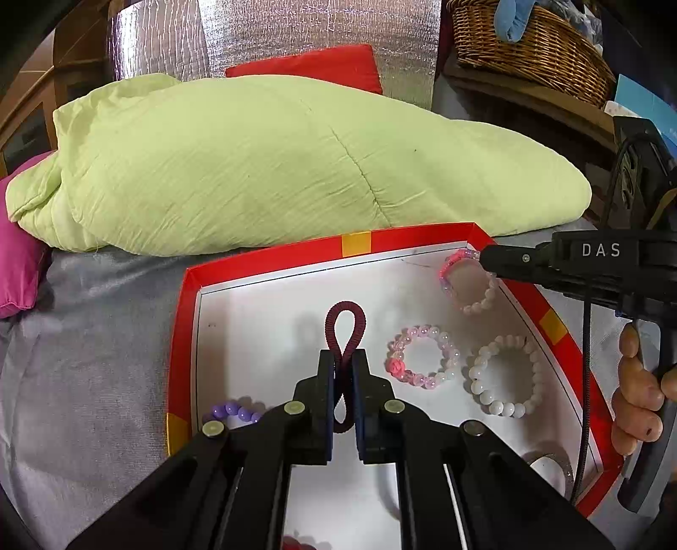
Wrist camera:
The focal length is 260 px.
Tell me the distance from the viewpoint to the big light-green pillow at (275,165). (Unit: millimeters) around 176 mm
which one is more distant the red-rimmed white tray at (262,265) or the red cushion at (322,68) the red cushion
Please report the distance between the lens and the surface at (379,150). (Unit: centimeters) around 19.1 cm
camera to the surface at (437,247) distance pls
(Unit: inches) around 9.1 in
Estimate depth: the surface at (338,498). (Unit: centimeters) around 10.5 cm
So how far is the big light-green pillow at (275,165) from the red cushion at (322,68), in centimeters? around 58.0 cm
